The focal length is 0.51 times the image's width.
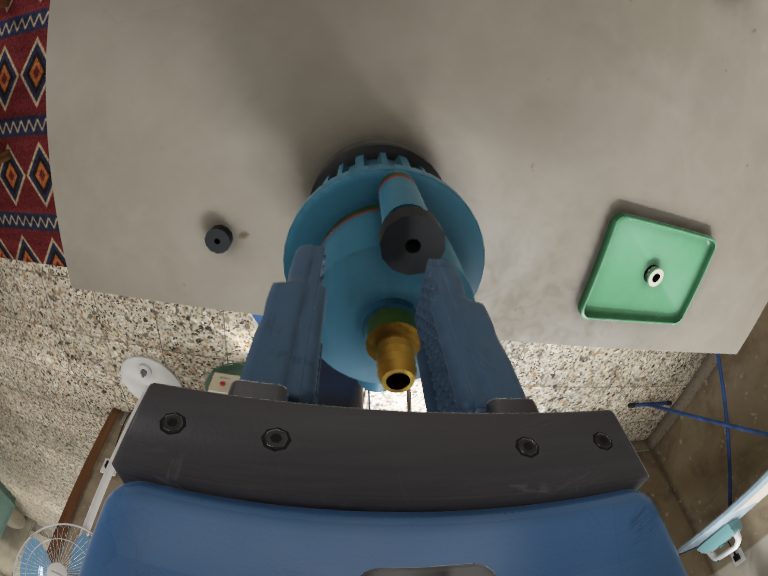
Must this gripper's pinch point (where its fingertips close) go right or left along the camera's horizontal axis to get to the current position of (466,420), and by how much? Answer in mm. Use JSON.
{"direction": "right", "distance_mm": 19}

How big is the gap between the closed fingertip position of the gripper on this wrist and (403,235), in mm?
24

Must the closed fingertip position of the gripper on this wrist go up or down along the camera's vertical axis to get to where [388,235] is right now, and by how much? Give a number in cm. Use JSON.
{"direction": "up", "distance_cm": 2.0}

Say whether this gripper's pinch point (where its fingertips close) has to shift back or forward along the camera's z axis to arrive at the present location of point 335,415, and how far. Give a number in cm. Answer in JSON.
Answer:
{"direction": "back", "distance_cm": 8.9}

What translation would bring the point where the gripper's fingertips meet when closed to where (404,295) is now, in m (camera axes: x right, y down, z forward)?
(0.015, 0.006, 0.047)

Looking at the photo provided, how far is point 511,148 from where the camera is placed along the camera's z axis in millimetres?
350

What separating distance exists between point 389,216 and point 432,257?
0.025 meters

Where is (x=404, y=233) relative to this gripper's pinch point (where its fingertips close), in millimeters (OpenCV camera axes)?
(13, -21, 6)

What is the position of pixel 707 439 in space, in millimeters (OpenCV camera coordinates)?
(1824, 854, 1573)

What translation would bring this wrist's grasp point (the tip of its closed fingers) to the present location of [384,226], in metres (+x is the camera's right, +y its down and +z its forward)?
(0.005, -0.024, 0.009)

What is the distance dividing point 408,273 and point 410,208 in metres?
0.028

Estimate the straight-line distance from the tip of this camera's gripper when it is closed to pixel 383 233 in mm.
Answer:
22

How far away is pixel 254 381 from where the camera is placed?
8.0 cm

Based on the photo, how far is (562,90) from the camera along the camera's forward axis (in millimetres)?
319

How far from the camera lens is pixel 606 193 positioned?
0.376m

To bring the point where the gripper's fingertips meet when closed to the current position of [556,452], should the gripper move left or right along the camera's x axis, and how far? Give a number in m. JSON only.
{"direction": "right", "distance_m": 0.036}

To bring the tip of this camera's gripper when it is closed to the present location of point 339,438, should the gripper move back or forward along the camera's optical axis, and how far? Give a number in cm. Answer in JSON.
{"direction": "back", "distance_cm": 9.3}

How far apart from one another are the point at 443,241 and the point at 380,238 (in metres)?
0.026

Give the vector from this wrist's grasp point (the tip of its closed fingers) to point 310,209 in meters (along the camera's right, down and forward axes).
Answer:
(-0.040, -0.046, 0.081)

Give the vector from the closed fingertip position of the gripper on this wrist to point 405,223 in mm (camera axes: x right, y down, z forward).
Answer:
(13, -24, 4)
